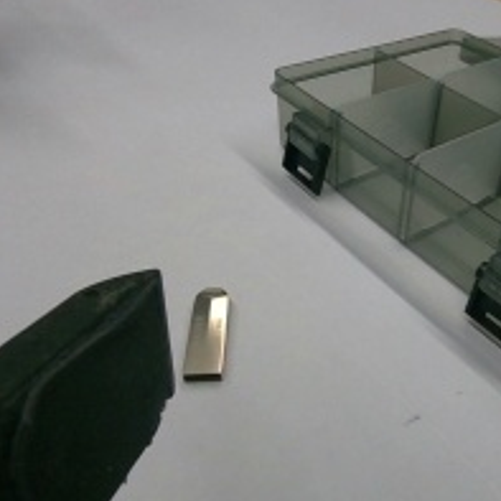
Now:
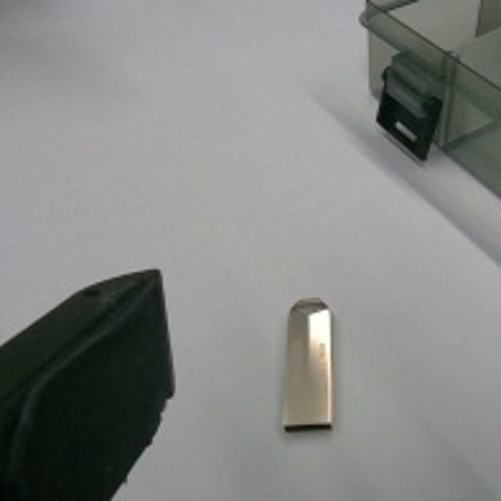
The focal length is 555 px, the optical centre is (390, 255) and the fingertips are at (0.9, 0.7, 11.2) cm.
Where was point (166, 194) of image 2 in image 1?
[101, 215]
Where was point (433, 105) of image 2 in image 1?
[323, 150]
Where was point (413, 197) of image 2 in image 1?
[306, 221]
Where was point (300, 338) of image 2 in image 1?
[201, 314]
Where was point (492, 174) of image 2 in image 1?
[372, 206]
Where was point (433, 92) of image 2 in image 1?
[322, 140]
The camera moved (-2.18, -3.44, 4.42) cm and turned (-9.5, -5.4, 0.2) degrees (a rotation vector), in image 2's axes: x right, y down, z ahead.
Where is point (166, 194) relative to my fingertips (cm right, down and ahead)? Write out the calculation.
Same point in image 1: (101, 215)
Lens distortion: small
Without the rotation = (101, 215) rotated by (9.5, 5.4, -0.2) degrees = (158, 125)
Disparity in y = 125 - 194 = -69 px
Pixels from centre = 125 - 255 = -130 px
Depth = (focal length · move down - pixels from centre · move ahead) / disparity = (555 · (-3.44) - (-130) · 4.42) / (-69) = (-1909.2 - (-574.6)) / (-69) = -1334.6 / (-69) = 19.3 cm
Right of the camera = (x - centre x) · depth / focal length = (166 - 390) · 19.3 / 555 = -7.8 cm
Down from the camera = (y - centre y) · depth / focal length = (194 - 255) · 19.3 / 555 = -2.1 cm
From the fingertips = (right, down, depth) - fingertips = (-7.8, -2.1, 19.3) - (0.9, 0.7, 11.2) = (-8.7, -2.8, 8.1) cm
Between the fingers? no
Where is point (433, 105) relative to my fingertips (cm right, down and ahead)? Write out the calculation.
Same point in image 1: (323, 150)
Lens distortion: small
Without the rotation = (323, 150) rotated by (9.5, 5.4, -0.2) degrees = (373, 52)
Disparity in x = 373 - 433 = -60 px
Pixels from centre = 373 - 390 = -17 px
Depth = (focal length · move right - pixels from centre · move ahead) / disparity = (555 · (-2.18) - (-17) · 4.42) / (-60) = (-1209.9 - (-75.14)) / (-60) = -1134.76 / (-60) = 18.9 cm
Right of the camera = (x - centre x) · depth / focal length = (433 - 390) · 18.9 / 555 = 1.5 cm
Down from the camera = (y - centre y) · depth / focal length = (105 - 255) · 18.9 / 555 = -5.1 cm
From the fingertips = (right, down, depth) - fingertips = (1.5, -5.1, 18.9) - (0.9, 0.7, 11.2) = (0.6, -5.8, 7.7) cm
Between the fingers? no
